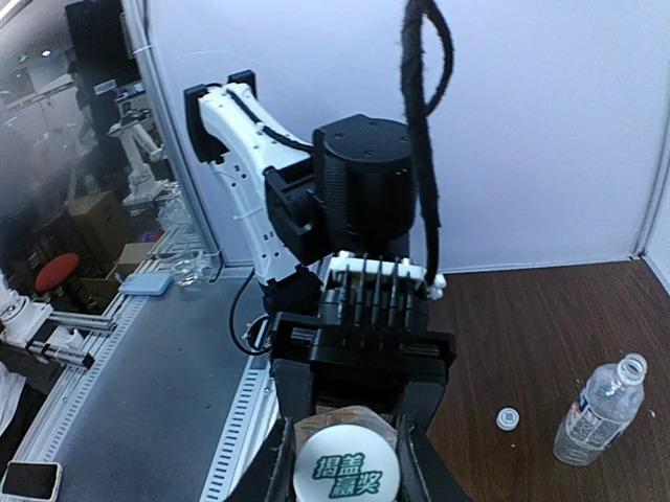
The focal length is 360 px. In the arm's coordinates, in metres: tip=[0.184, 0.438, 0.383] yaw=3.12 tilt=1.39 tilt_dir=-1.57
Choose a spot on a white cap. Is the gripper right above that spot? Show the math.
White cap: at (345, 460)
Spot straight below the gripper: (345, 438)
Offset right in the image ≈ 0.000 m
Offset up in the image ≈ -0.009 m
Image right, in the arm's axes = (cos(yaw), sin(yaw)) = (cos(3.12), sin(3.12)) = (-1.000, 0.022)
Image up, in the arm's axes = (-sin(yaw), cos(yaw)) = (-0.022, -1.000)
Move = offset right × image right + offset up × image up = 0.000 × (-1.000, 0.022) + (-0.009) × (-0.022, -1.000) = (0.000, 0.009) m
Goal = tip + move = (0.184, 0.438) + (0.000, 0.009) = (0.184, 0.447) m
Length of the move = √(0.000² + 0.009²) = 0.009 m
Lined up (within 0.02 m)? 0.009 < 0.02, so yes
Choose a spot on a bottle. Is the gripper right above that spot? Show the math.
Bottle: at (605, 407)
Spot straight below the gripper: (345, 438)
Offset right in the image ≈ 0.236 m
Offset up in the image ≈ 0.084 m
Image right, in the arm's axes = (cos(yaw), sin(yaw)) = (cos(3.12), sin(3.12)) = (-1.000, 0.022)
Image up, in the arm's axes = (-sin(yaw), cos(yaw)) = (-0.022, -1.000)
Move = offset right × image right + offset up × image up = 0.236 × (-1.000, 0.022) + 0.084 × (-0.022, -1.000) = (-0.238, -0.079) m
Goal = tip + move = (0.184, 0.438) + (-0.238, -0.079) = (-0.054, 0.359) m
Length of the move = √((-0.238)² + (-0.079)²) = 0.251 m
Lined up (within 0.02 m)? 0.251 ≥ 0.02, so no
